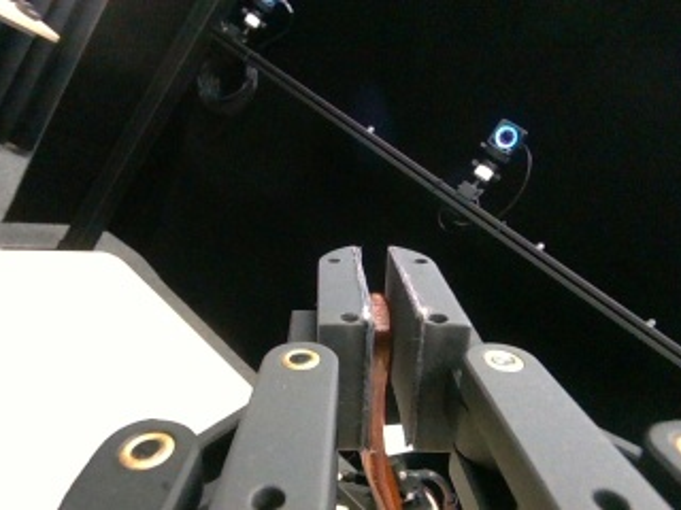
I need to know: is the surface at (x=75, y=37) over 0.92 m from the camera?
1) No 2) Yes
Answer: 2) Yes
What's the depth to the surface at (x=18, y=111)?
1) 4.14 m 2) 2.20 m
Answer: 2) 2.20 m
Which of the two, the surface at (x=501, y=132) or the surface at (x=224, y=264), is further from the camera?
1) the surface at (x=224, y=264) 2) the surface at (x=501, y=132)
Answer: 1) the surface at (x=224, y=264)
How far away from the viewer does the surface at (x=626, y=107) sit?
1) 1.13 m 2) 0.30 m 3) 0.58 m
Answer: 1) 1.13 m
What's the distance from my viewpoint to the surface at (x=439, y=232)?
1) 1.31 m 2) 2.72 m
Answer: 1) 1.31 m
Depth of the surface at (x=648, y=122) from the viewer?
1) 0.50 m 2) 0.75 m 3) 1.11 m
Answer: 3) 1.11 m
